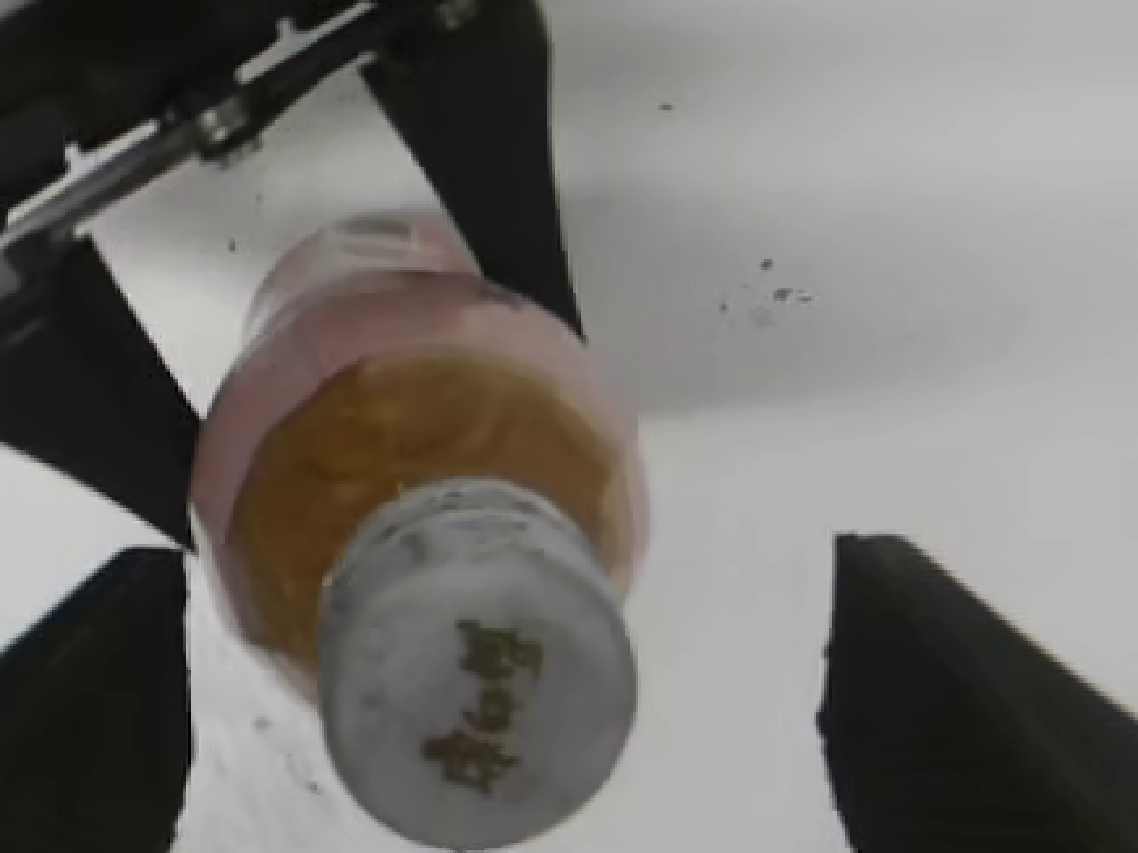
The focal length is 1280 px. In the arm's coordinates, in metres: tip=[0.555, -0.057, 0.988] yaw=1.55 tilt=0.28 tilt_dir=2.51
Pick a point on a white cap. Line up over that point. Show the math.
White cap: at (477, 684)
Going straight down, the gripper lands at: (520, 638)
Error right in the picture ≈ -0.005 m
Error up in the picture ≈ -0.004 m
Picture right, in the arm's axes = (cos(yaw), sin(yaw)) = (cos(1.55), sin(1.55)) = (0.021, 1.000)
Picture up, in the arm's axes = (-sin(yaw), cos(yaw)) = (-1.000, 0.021)
Move = error right * picture right + error up * picture up = -0.005 * (0.021, 1.000) + (-0.004) * (-1.000, 0.021) = (0.004, -0.005) m
New position = tip + move = (0.555, -0.057) + (0.004, -0.005) = (0.559, -0.062) m
Distance to move = sqrt(0.004^2 + (-0.005)^2) = 0.006 m
Already lined up (within 0.02 m)? 0.006 < 0.02, so yes
